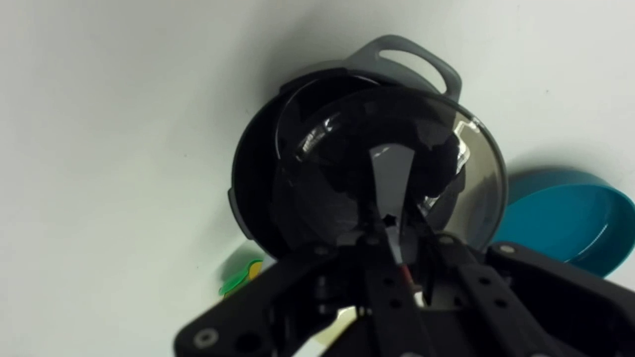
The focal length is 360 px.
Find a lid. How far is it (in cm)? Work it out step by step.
Location: (384, 119)
Edges: (278, 167), (504, 167)
Size in the image = 504 - 278 = 226 px
Real size ~ 10.3 cm
Distance from the camera = focal length * real size / size in the image = 360 * 10.3 / 226 = 16.4 cm
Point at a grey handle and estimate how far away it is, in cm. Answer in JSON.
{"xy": [364, 60], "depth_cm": 21.6}
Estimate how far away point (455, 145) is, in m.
0.161
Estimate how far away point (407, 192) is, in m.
0.167
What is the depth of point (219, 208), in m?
0.294
